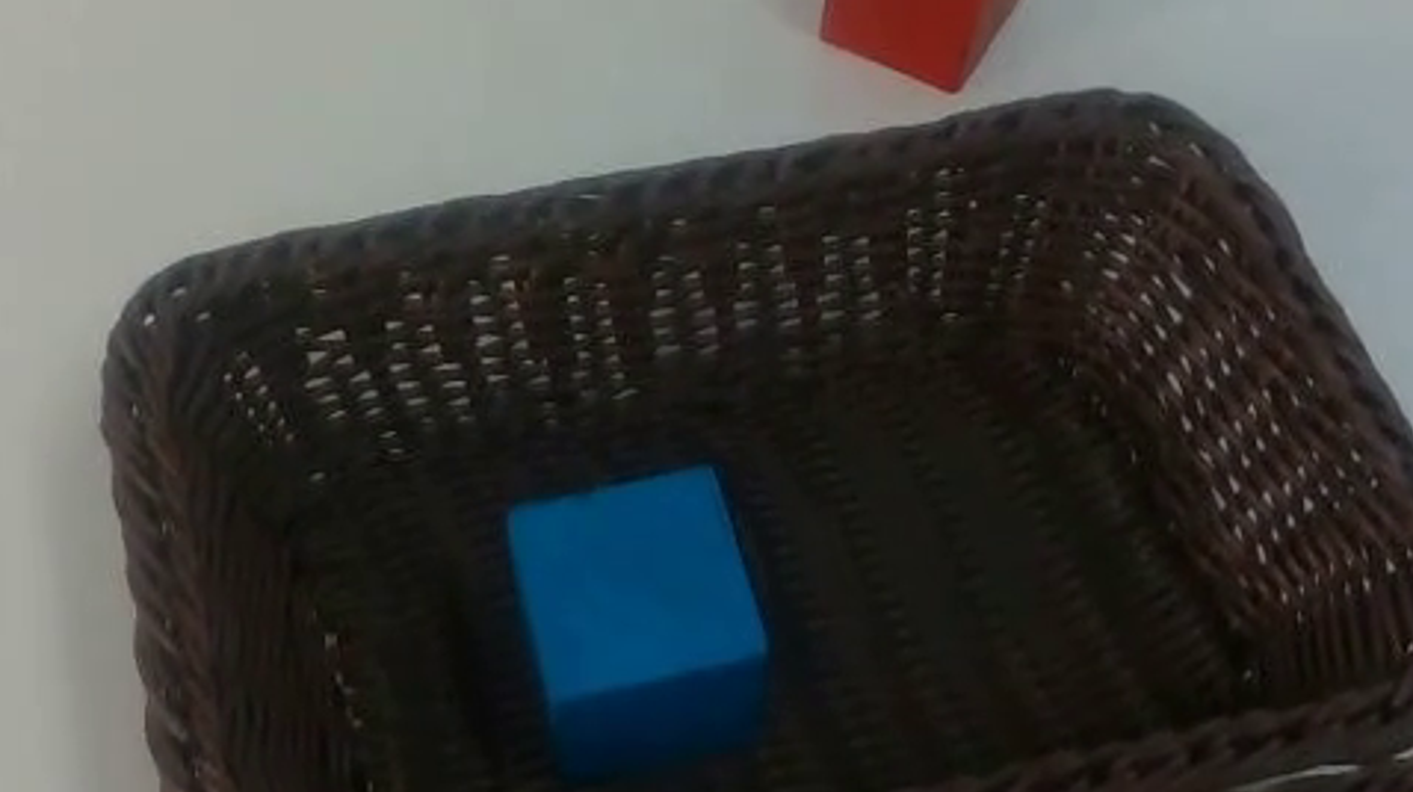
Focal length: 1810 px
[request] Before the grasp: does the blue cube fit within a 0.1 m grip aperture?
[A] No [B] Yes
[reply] [B] Yes
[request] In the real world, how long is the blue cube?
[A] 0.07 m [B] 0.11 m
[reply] [A] 0.07 m
